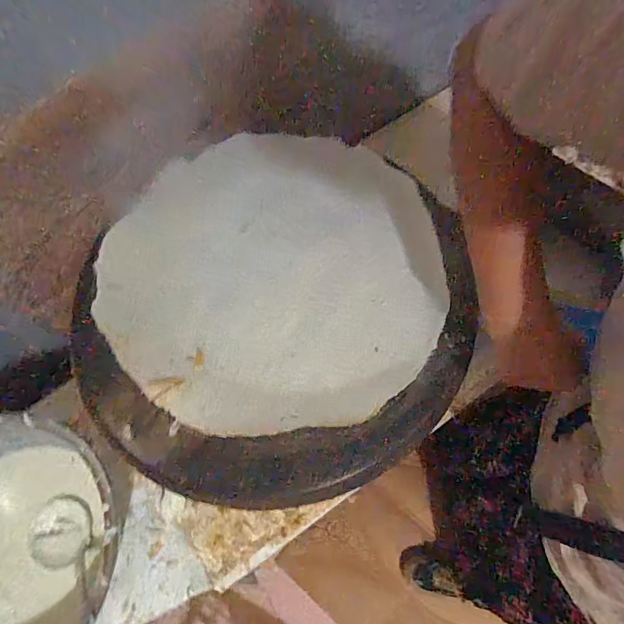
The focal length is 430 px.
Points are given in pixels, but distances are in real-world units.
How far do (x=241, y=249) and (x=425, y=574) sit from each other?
3.054 feet

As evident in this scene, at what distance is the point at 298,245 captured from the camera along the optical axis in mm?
577

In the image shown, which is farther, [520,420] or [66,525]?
[66,525]

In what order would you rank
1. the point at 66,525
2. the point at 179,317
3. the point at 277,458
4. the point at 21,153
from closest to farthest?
the point at 277,458 < the point at 179,317 < the point at 21,153 < the point at 66,525

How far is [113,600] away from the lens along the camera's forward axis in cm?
68.7

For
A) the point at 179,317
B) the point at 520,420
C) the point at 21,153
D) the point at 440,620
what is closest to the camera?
the point at 520,420

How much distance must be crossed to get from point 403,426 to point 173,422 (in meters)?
0.26

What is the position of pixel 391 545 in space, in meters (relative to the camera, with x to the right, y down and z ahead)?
(0.209, 0.615, 1.084)

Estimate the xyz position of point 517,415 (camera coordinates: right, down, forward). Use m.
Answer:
(0.216, 0.109, 0.434)

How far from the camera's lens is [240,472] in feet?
1.58

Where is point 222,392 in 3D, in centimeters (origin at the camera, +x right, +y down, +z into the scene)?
(-10.4, 9.5, 50.6)

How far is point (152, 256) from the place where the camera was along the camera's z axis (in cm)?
59.4

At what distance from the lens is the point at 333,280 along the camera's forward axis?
563 millimetres

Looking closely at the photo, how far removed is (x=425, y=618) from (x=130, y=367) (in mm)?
1019

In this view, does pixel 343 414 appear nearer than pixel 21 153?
Yes

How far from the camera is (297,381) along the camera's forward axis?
1.684 feet

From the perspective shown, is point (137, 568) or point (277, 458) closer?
point (277, 458)

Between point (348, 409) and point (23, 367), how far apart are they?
2.235 ft

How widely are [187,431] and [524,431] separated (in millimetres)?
369

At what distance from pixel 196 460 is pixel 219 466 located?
2.7cm

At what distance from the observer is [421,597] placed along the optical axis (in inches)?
41.56

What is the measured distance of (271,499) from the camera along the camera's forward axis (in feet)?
1.57

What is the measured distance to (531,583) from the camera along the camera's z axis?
63.9cm
